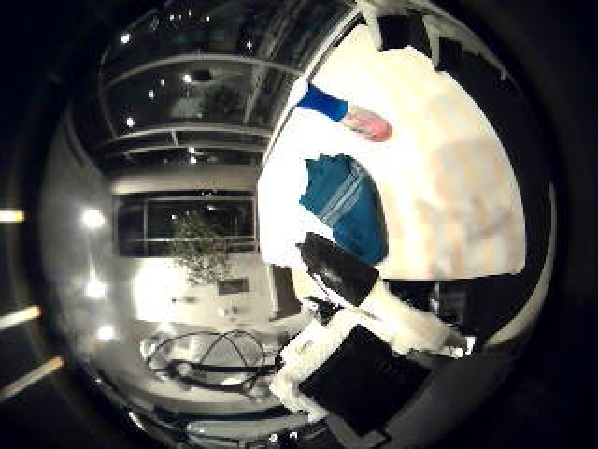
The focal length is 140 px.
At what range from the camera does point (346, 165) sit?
38.5cm

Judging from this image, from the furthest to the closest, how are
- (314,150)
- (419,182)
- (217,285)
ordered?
1. (217,285)
2. (314,150)
3. (419,182)

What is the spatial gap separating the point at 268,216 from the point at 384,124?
3.734 feet

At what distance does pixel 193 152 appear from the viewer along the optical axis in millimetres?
2600

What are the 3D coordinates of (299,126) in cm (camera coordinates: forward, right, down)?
(71.1, 1.2, -53.8)

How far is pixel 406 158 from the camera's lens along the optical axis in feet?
0.845

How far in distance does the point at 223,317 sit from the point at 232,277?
938 millimetres

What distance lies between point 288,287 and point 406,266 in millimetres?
3205

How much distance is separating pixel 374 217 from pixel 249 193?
12.532 feet

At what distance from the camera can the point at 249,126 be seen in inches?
88.43

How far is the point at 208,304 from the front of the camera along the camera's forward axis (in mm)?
2493

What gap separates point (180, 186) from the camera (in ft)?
7.382

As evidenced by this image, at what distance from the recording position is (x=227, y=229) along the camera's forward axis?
10.979 ft

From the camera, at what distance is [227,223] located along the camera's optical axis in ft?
11.101

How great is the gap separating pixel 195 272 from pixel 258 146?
2736 millimetres

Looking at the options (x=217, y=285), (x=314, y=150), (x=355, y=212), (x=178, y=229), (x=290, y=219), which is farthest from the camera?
(x=217, y=285)

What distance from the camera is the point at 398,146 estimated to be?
0.885 feet

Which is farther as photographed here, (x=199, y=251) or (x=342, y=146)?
(x=199, y=251)

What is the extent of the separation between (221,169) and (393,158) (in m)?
3.146

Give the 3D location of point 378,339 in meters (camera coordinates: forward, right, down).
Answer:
(0.256, 0.202, 0.296)

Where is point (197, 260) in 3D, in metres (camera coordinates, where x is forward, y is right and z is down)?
(1.982, -1.651, 0.650)

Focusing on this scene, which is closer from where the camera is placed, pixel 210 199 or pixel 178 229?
pixel 178 229

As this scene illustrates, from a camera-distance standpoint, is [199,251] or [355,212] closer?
[355,212]
